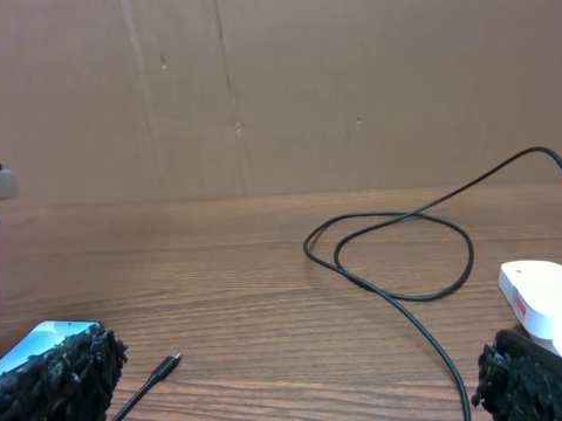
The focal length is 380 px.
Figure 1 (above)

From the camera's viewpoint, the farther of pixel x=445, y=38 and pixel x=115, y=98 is pixel x=115, y=98.
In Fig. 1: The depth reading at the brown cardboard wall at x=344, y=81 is 55.7 cm.
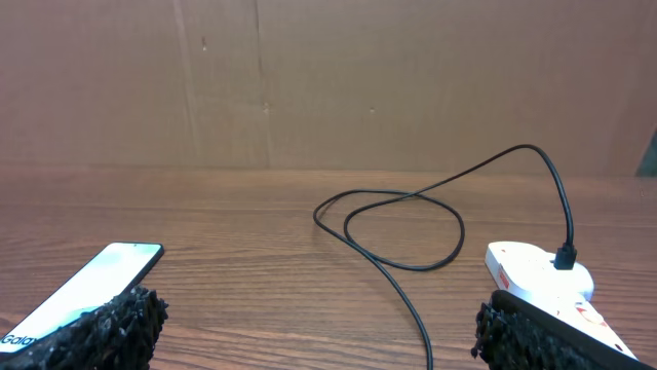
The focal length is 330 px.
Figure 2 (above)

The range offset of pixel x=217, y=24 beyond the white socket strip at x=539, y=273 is 26.6 cm.
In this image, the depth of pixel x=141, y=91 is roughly 61.7 cm.
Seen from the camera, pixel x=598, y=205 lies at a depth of 49.9 cm.
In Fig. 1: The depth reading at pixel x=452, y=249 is 43.7 cm.
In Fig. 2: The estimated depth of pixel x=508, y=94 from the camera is 55.2 cm.
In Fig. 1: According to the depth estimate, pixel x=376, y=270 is 42.0 cm from the camera.
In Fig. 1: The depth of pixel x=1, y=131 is 68.8 cm.
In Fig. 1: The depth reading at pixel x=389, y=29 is 51.8 cm.
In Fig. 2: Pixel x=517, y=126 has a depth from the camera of 57.1 cm.
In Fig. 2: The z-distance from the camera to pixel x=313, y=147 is 62.7 cm.
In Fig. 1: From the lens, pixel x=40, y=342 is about 38.1 cm away.
